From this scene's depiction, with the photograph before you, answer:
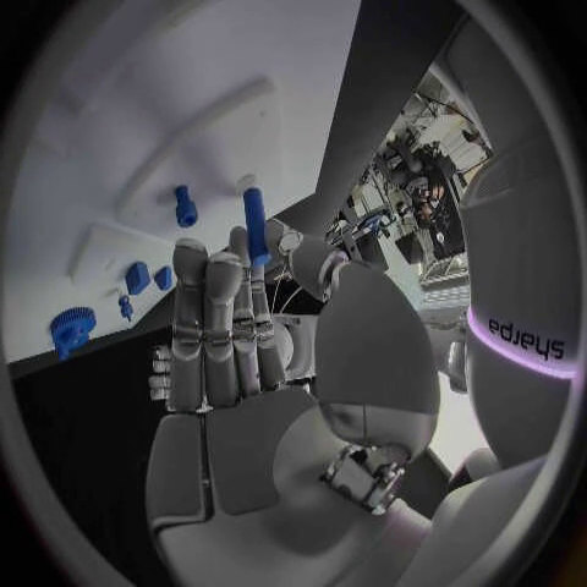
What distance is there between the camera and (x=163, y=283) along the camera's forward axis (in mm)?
146

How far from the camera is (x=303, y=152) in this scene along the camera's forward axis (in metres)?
0.13

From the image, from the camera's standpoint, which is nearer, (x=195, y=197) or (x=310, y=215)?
(x=195, y=197)

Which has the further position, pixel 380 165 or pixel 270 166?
pixel 380 165

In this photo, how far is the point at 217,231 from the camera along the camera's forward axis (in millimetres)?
170

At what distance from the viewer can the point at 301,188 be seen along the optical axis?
193mm

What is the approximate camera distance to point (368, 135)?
0.15 metres

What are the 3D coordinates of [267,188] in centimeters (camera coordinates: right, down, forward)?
(-2.4, -8.3, 15.4)

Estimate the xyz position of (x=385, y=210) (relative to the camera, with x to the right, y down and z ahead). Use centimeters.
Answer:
(75.5, -51.4, 112.9)

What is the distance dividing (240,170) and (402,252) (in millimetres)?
3607

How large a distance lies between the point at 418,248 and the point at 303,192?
3272mm

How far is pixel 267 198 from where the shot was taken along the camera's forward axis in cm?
17.0

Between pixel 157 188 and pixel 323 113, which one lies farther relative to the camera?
pixel 323 113

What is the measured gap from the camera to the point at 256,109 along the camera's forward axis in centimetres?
7.1

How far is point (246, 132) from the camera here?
8.1cm

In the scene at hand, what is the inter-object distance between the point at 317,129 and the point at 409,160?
228.6cm

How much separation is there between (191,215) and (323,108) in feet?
0.36

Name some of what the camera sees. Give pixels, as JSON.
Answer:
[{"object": "blue peg", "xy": [254, 223]}, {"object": "gear", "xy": [71, 332]}]
